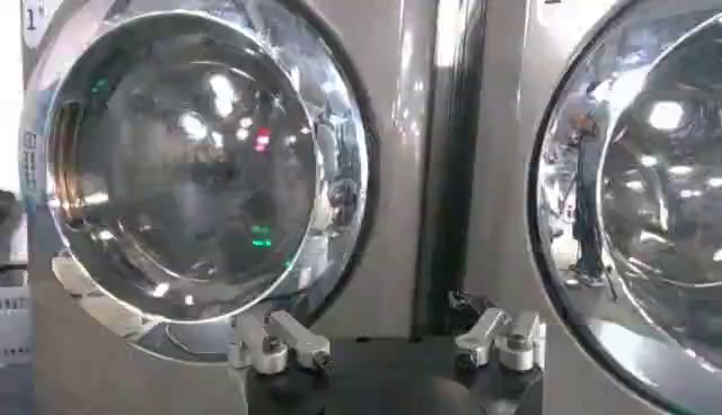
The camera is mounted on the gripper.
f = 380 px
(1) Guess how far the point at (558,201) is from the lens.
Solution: 459 millimeters
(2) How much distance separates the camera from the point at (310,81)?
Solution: 511 millimeters
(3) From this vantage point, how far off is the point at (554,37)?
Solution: 469 millimeters
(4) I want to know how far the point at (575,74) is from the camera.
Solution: 459 millimeters
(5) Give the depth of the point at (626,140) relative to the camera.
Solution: 487 millimeters
